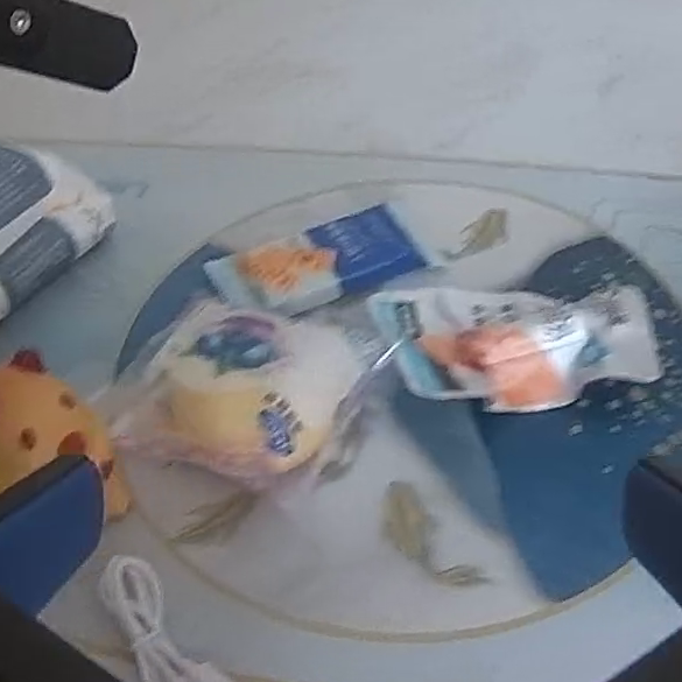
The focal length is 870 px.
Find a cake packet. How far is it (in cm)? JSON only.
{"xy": [518, 352], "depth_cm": 33.3}
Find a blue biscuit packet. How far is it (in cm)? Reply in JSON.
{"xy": [343, 258], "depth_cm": 38.3}
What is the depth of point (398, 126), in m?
0.492
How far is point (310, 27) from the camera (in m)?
0.595
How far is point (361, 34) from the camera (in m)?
0.584
